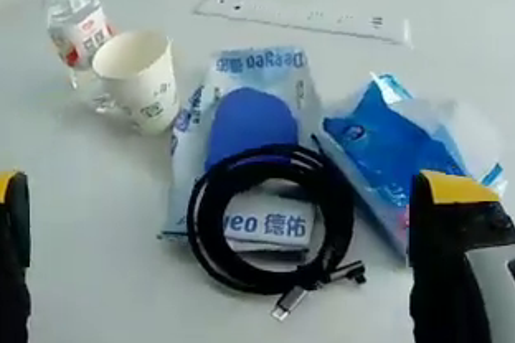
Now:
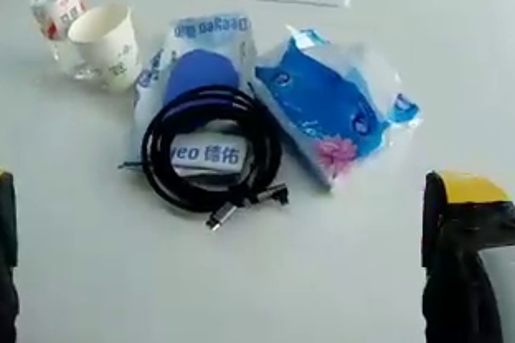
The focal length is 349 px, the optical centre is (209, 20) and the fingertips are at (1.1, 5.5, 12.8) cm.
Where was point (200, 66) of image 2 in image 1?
[250, 109]
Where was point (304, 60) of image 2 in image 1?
[386, 114]
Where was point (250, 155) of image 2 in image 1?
[319, 226]
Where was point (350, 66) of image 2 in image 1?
[438, 124]
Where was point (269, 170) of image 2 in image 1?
[344, 246]
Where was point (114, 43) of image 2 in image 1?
[150, 81]
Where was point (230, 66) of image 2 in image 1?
[286, 111]
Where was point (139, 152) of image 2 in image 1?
[183, 219]
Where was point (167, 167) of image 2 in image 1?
[219, 239]
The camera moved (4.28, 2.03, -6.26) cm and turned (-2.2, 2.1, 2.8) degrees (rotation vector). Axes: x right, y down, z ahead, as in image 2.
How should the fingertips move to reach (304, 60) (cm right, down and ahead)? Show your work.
Same point in image 1: (386, 114)
Lens distortion: too large to triangulate
Depth by eye ≈ 29.3 cm
Right of the camera ≈ 8.2 cm
Down from the camera ≈ 3.4 cm
Offset = (right, down, depth) − fingertips = (8.2, 3.4, 29.3) − (1.1, 5.5, 12.8) = (7.1, -2.1, 16.5) cm
If I closed now, would that point be between the fingertips? no
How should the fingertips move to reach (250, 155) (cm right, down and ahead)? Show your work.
Same point in image 1: (319, 226)
Lens distortion: too large to triangulate
Depth by eye ≈ 28.9 cm
Right of the camera ≈ 3.6 cm
Down from the camera ≈ 11.9 cm
Offset = (right, down, depth) − fingertips = (3.6, 11.9, 28.9) − (1.1, 5.5, 12.8) = (2.5, 6.4, 16.1) cm
If I closed now, would that point be between the fingertips? no
